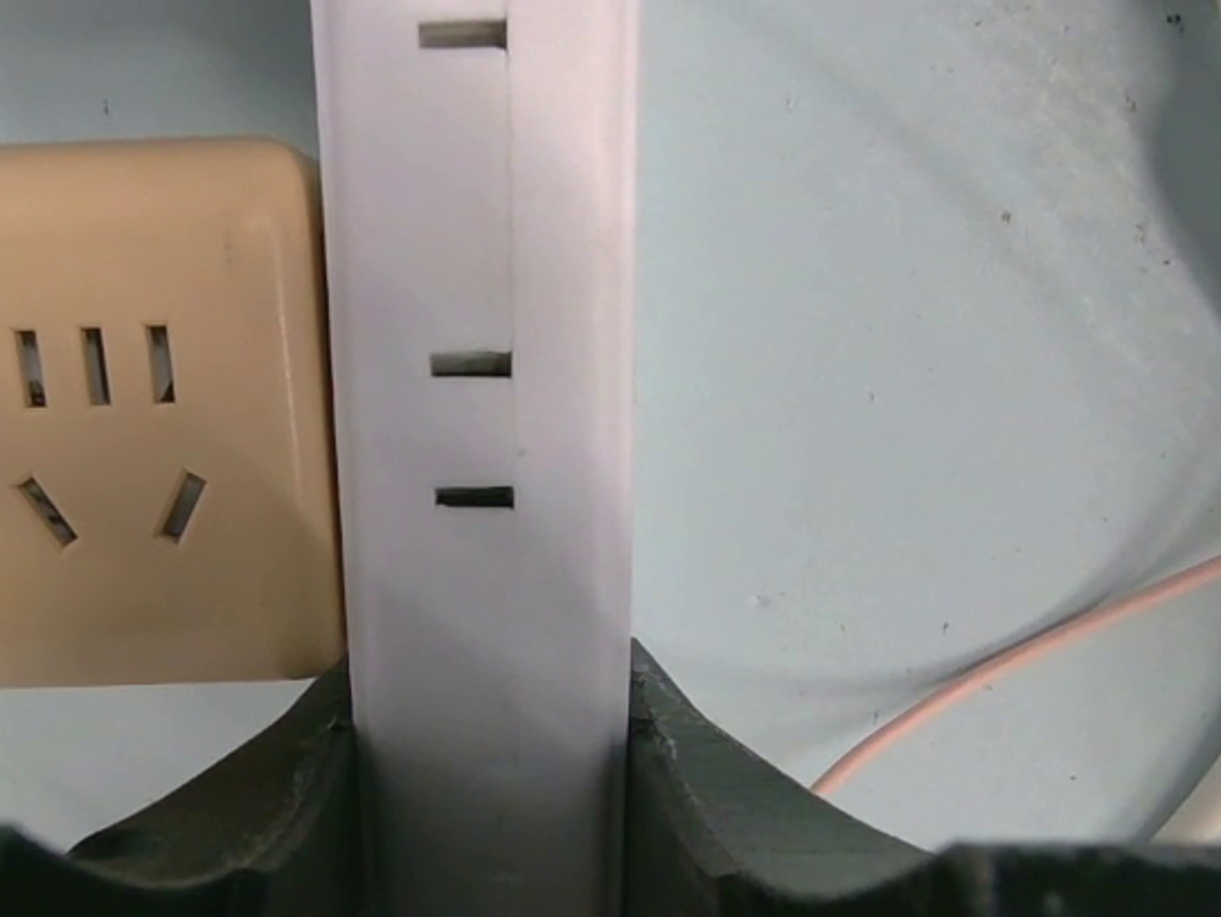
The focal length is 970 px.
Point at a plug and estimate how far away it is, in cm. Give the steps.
Position in the image: (25, 314)
Edges: (15, 147), (40, 685)
Span in pixels = sqrt((40 - 15)**2 + (685 - 147)**2) = 539 px
Real span ~ 5.3 cm
Distance = focal length * real span / span in pixels = 970 * 5.3 / 539 = 9.5 cm
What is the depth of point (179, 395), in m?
0.094
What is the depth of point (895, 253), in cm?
15.6
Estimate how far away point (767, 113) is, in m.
0.154
